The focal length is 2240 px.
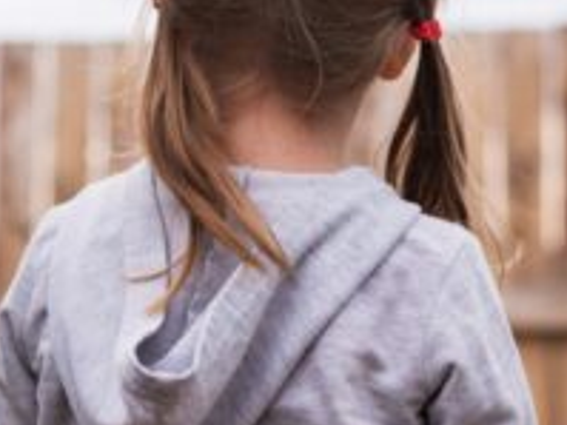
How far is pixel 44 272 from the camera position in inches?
86.8

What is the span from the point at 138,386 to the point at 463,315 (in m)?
0.30

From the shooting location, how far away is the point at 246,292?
2012mm

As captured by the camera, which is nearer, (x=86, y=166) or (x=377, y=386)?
(x=377, y=386)

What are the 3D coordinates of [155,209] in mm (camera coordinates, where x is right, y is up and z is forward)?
(-120, 3, 2100)

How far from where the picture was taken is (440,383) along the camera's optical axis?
2018 mm

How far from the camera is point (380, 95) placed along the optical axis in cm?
592

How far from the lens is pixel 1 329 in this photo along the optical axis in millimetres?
2243

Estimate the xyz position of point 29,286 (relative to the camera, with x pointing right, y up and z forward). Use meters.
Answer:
(-0.25, -0.07, 2.22)

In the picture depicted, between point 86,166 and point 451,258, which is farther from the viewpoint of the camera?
point 86,166

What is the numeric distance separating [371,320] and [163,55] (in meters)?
0.32

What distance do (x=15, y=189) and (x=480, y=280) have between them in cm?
410

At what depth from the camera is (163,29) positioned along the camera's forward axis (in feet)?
6.91

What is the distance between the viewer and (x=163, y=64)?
2.09 meters

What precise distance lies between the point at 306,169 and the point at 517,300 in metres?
3.88

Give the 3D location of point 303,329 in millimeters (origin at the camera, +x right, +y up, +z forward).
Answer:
(18, -105, 2013)

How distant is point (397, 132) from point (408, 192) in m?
0.06

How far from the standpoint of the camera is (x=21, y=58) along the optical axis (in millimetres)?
6127

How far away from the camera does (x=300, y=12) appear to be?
204 centimetres
